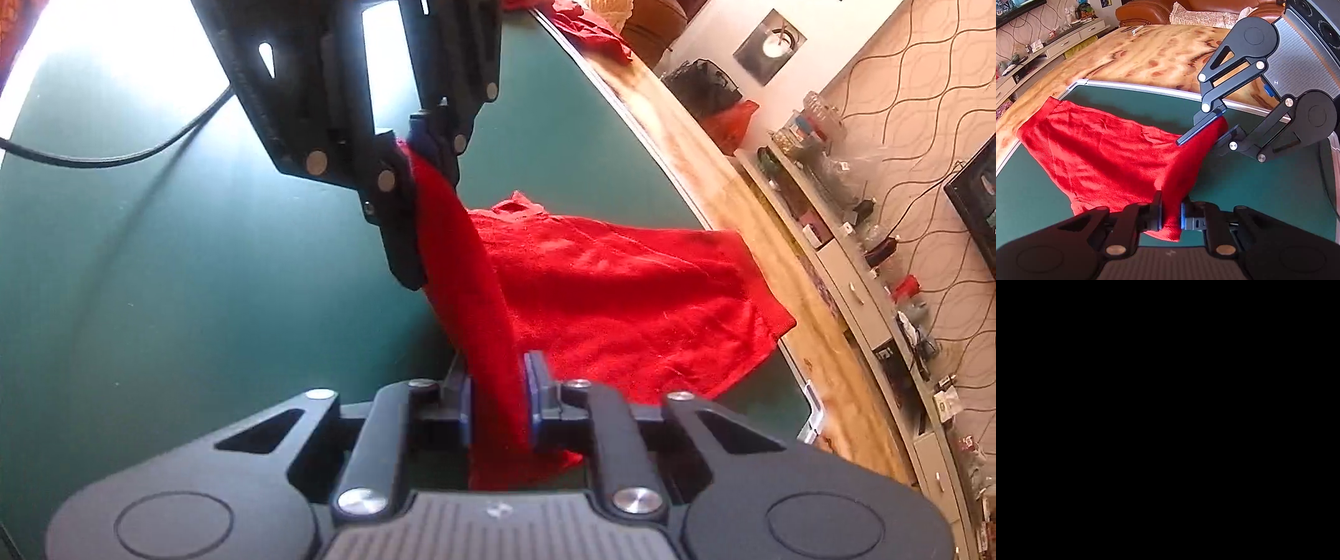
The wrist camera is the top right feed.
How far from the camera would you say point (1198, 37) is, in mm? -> Roughly 603 millimetres from the viewpoint.
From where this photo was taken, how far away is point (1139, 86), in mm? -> I'd estimate 370 millimetres.
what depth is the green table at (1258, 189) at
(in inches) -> That's 7.9 inches.
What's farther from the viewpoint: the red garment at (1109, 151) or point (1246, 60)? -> The farther one is the red garment at (1109, 151).
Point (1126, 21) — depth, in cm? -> 144.4 centimetres from the camera.
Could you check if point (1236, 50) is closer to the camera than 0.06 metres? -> Nope.
